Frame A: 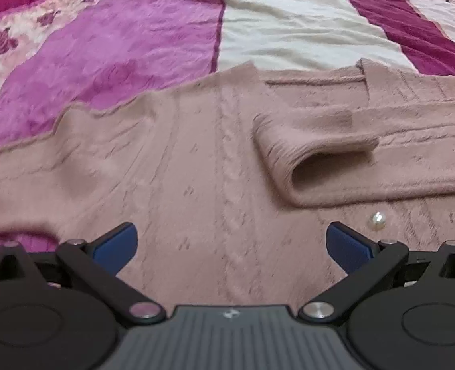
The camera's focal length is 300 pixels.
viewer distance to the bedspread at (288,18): 0.463 m
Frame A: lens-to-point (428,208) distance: 0.194 m
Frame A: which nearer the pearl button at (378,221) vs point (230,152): the pearl button at (378,221)
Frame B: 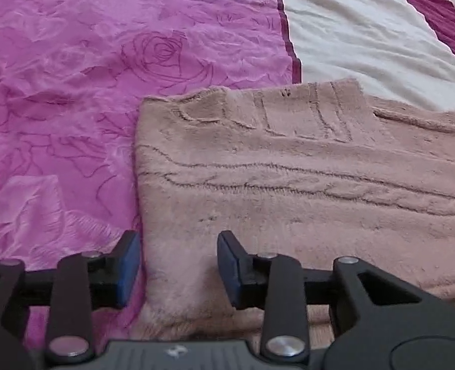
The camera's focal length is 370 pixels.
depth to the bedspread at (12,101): 0.243 m
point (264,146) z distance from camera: 0.249 m
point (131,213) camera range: 0.195 m
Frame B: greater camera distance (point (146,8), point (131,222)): point (146,8)
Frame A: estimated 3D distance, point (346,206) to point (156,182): 0.153 m
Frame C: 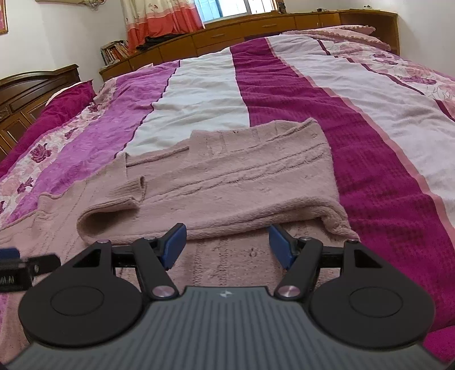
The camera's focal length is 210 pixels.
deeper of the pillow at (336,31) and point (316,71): the pillow at (336,31)
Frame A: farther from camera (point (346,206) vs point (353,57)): point (353,57)
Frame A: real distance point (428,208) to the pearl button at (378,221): 0.051 m
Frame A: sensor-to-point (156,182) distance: 0.243 m
